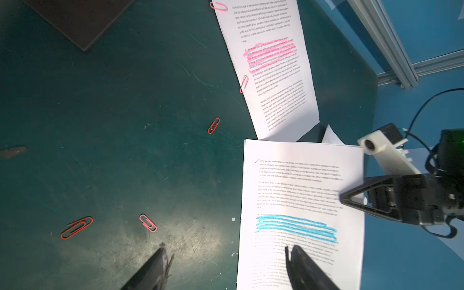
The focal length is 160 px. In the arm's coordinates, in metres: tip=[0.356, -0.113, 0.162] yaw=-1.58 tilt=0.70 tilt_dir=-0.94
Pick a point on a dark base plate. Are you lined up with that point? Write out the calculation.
Dark base plate: pixel (80, 22)
Going straight down, the gripper lands at: (166, 191)
Error right in the image ≈ -0.078 m
Error up in the image ≈ 0.170 m
Image right, in the arm's axes = (cos(yaw), sin(yaw)) = (cos(-1.58), sin(-1.58)) = (-0.009, -1.000)
Image up, in the arm's axes = (-sin(yaw), cos(yaw)) = (1.000, -0.009)
Move = error right · image right + error up · image up = -0.078 · (-0.009, -1.000) + 0.170 · (1.000, -0.009) = (0.171, 0.076) m
Target = tip + move = (0.356, -0.113) + (0.171, 0.076) = (0.527, -0.037) m
Length of the move = √(0.171² + 0.076²) = 0.187 m
Lined up (within 0.02 m)? 0.187 ≥ 0.02, so no
